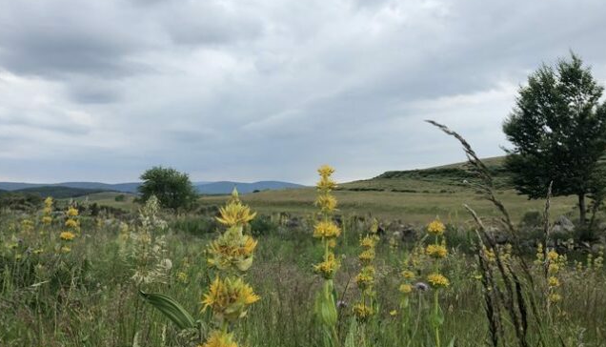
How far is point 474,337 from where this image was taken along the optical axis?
3511 millimetres

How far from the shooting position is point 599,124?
111 ft

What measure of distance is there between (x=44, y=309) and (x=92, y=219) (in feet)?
42.1

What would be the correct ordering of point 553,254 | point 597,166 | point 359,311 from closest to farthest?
point 359,311
point 553,254
point 597,166

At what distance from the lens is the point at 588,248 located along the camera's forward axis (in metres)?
14.9

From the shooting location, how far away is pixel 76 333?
2.65 m

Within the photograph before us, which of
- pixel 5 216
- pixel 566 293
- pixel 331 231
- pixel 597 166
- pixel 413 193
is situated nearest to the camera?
pixel 331 231

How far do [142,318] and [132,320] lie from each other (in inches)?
5.1

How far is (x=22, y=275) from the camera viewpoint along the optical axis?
187 inches

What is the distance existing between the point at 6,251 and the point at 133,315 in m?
3.58

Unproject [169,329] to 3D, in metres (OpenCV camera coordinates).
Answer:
(-0.84, 0.98, 3.05)

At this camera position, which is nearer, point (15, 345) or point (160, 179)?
point (15, 345)

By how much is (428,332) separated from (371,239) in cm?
80

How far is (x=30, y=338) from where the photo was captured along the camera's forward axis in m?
2.79

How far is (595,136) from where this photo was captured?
111 ft

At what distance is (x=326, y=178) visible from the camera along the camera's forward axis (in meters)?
2.46

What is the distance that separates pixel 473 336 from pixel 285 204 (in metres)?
61.5

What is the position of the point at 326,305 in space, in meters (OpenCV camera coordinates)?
(0.11, 0.63, 2.28)

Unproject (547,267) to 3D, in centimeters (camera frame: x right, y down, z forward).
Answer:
(86, 33, 168)

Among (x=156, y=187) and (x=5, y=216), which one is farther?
(x=156, y=187)

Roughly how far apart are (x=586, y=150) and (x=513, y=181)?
208 inches

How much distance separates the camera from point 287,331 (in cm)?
340

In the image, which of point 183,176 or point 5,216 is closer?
point 5,216
